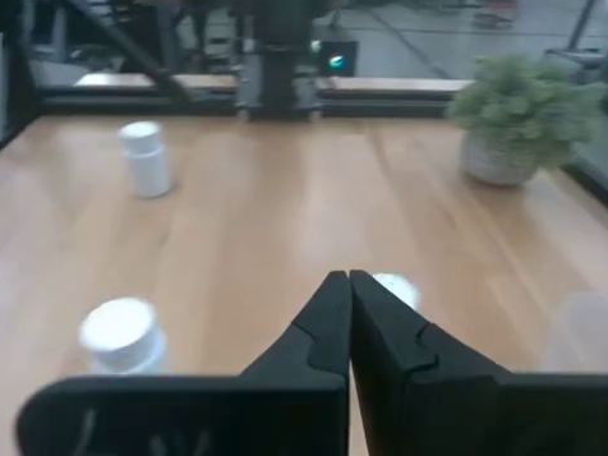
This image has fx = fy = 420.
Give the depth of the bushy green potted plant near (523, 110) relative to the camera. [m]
approximately 0.41 m

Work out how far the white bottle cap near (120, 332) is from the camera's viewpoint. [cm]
approximately 22 cm

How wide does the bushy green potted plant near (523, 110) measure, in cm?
approximately 13 cm

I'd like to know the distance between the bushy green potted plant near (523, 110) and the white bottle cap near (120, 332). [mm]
approximately 403 mm

